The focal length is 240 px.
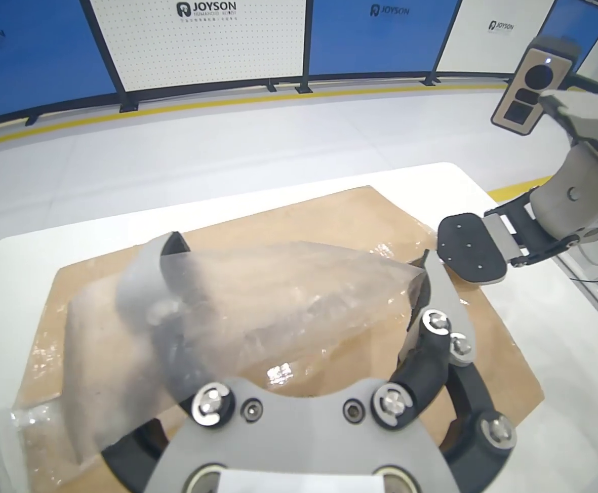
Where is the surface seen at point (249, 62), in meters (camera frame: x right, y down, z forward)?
(-0.406, -1.510, 1.904)

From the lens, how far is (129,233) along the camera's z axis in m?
0.419

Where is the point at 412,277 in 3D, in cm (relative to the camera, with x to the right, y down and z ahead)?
(4.7, 1.3, 9.9)

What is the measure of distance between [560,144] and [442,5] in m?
1.677

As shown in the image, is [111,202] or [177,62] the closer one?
[111,202]

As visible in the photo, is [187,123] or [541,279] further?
[187,123]

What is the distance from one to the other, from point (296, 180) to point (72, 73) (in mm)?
1818

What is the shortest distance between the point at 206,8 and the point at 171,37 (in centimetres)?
31.8

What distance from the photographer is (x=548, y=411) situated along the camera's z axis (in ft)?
0.907

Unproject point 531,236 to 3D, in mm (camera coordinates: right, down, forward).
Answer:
(164, -7, 159)

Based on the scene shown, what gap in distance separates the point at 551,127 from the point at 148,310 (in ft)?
11.711

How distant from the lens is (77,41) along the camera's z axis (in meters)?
1.457

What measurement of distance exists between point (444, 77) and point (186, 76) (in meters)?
2.669

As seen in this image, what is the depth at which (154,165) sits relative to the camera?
1469 millimetres

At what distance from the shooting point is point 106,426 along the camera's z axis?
0.188 feet

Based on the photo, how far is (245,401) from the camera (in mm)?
61

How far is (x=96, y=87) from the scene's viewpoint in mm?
1705

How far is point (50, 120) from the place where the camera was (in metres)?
1.728

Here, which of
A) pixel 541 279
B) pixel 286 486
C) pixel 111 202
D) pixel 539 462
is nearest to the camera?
pixel 286 486

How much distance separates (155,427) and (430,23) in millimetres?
3118

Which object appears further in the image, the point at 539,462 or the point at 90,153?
the point at 90,153

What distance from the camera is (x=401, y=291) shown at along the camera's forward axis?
0.309 ft

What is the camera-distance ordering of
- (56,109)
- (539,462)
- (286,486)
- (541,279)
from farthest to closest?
(56,109) → (541,279) → (539,462) → (286,486)
